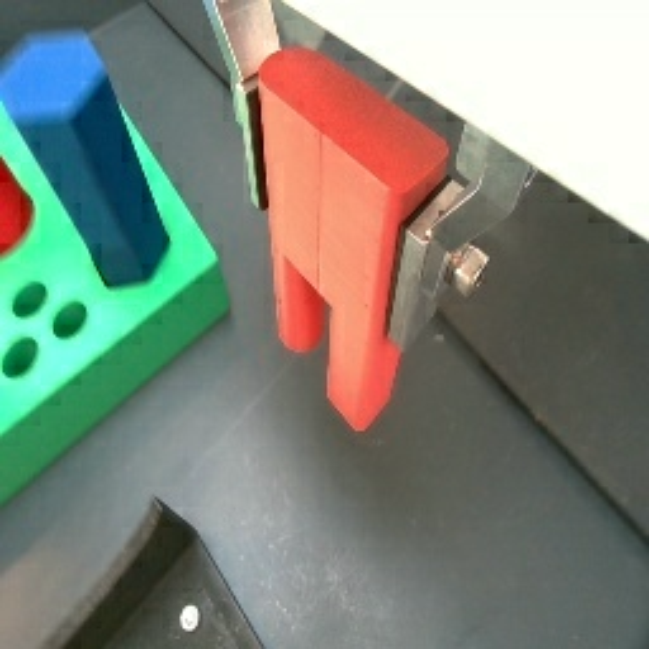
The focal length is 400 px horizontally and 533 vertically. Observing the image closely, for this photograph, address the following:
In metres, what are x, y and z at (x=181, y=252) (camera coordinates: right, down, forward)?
(-0.093, -0.037, 0.269)

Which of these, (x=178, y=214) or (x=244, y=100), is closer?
(x=244, y=100)

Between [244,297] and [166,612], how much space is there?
0.169 meters

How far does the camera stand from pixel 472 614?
0.769 ft

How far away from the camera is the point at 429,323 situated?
0.308 m

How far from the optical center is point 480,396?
28.7 cm

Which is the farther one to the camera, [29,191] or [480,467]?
[29,191]

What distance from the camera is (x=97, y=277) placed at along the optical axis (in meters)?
0.261

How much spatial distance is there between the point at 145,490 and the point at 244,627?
9.2cm

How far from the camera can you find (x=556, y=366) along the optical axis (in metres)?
0.263

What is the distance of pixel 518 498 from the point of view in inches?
10.24

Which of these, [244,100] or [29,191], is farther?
[29,191]

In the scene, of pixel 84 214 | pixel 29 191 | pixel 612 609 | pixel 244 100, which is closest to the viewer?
pixel 244 100

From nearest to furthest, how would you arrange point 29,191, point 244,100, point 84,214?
point 244,100 → point 84,214 → point 29,191

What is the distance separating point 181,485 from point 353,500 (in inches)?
4.48

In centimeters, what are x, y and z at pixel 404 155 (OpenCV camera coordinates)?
(2.4, -3.5, 10.9)

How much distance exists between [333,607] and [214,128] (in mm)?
331

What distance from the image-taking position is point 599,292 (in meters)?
0.246

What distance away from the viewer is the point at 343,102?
120mm

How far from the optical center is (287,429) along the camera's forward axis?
10.84 inches

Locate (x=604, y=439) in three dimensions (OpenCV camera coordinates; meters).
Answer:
(0.185, 0.056, 0.252)

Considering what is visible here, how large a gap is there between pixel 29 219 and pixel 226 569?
0.740 ft

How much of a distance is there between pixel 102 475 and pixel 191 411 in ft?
0.210
